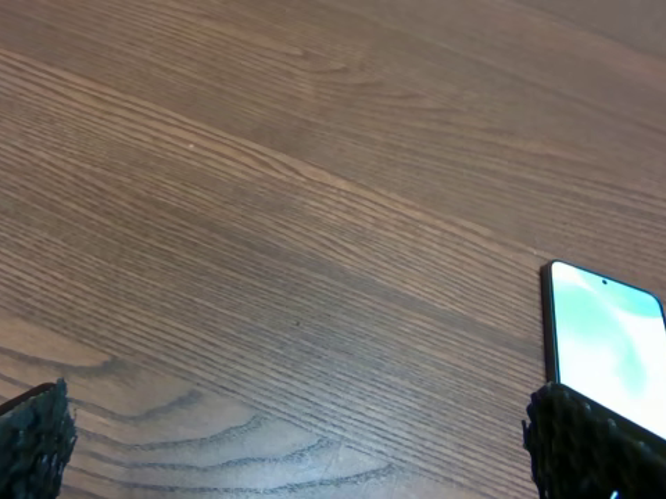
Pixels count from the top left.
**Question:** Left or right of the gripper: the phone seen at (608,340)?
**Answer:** Right

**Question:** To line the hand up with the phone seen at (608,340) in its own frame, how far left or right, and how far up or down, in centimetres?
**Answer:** Right by 18.6 centimetres, down by 8.8 centimetres

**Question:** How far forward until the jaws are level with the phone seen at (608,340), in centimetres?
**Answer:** 13.8 centimetres

